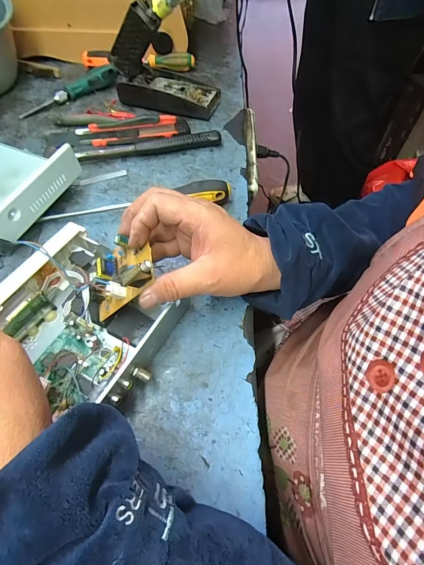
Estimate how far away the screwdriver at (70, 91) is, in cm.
55.2
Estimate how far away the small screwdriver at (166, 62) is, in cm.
61.9
